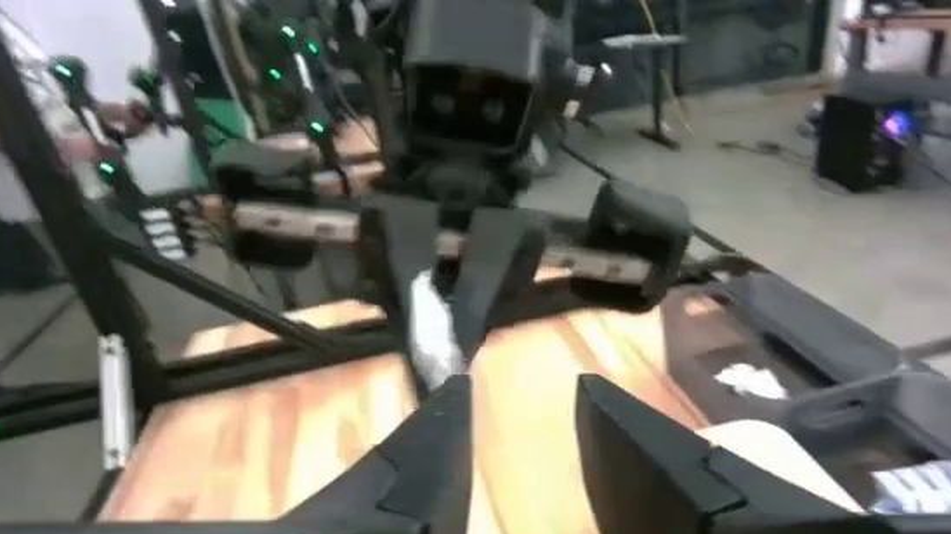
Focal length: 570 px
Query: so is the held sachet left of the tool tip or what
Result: Yes.
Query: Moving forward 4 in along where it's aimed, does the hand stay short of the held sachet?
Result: No.
